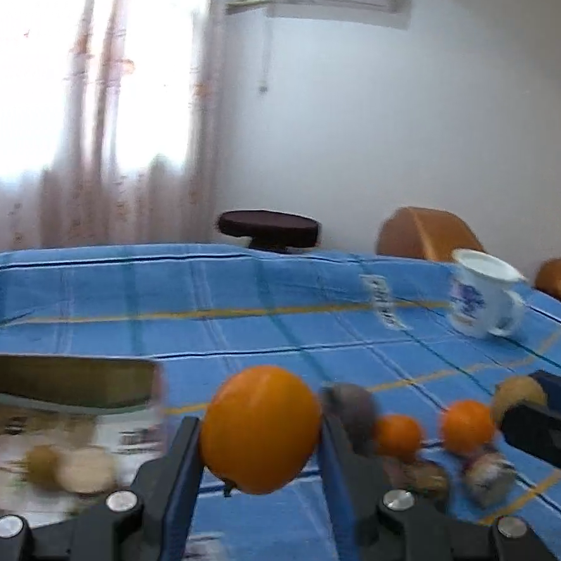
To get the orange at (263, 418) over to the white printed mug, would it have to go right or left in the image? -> right
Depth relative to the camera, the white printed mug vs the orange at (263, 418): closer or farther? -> farther
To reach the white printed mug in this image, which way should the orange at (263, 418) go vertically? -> up
